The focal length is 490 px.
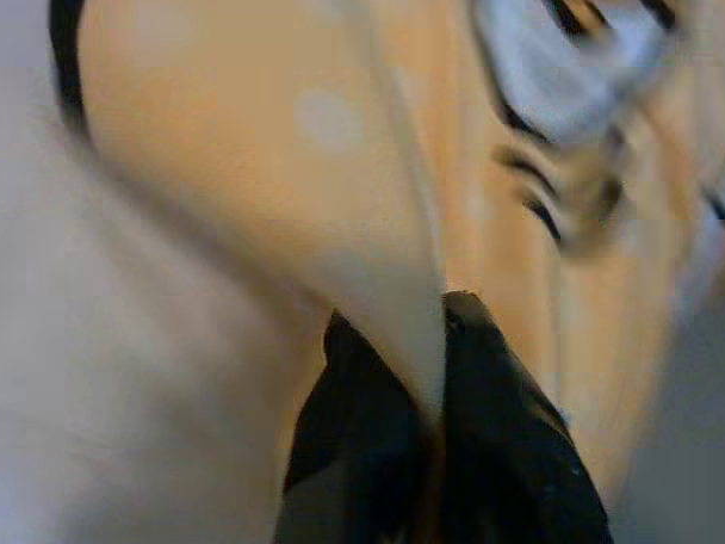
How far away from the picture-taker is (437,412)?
2.51 inches

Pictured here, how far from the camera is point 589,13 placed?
0.16 m

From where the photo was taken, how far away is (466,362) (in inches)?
2.53

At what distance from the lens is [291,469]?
5.8 centimetres

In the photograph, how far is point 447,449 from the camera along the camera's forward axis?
63mm

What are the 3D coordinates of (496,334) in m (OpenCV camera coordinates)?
(0.019, 0.009, 0.067)

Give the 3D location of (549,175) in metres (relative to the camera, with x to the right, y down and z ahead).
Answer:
(0.058, -0.030, 0.148)

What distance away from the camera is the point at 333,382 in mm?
62

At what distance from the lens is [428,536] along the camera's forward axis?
68 mm

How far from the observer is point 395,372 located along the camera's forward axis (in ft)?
0.21

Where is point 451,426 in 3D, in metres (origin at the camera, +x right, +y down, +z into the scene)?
(0.012, 0.020, 0.062)

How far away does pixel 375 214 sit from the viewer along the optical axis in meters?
0.07
